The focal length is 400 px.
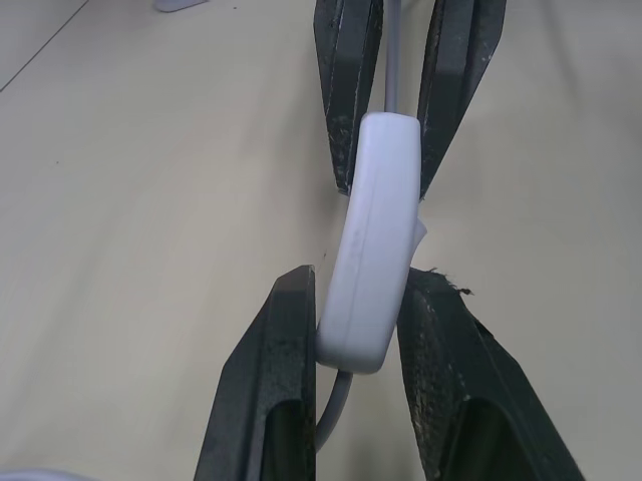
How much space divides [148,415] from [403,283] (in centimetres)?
10.7

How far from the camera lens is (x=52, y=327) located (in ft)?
0.507

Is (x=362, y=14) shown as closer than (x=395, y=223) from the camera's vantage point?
No

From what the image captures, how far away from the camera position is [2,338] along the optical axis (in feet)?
0.506

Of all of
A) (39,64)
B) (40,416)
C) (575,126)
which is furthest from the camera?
(39,64)

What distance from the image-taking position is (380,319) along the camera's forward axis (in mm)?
74

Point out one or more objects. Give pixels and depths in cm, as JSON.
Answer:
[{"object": "switch", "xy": [370, 242], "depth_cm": 7.6}]

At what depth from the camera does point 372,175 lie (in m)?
0.079

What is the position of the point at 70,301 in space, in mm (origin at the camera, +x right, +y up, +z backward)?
(-102, -24, -160)

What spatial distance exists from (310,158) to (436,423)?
0.136 m

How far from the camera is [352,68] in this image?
9.8 cm

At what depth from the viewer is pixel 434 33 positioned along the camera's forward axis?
0.318 ft

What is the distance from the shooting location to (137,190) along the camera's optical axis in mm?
185

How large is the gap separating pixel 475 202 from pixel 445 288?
9.4cm

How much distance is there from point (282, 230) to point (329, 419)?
8.9 cm

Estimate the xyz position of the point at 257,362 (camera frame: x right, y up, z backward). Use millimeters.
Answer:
(-11, -20, -65)

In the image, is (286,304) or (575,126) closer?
(286,304)

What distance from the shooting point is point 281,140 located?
189mm
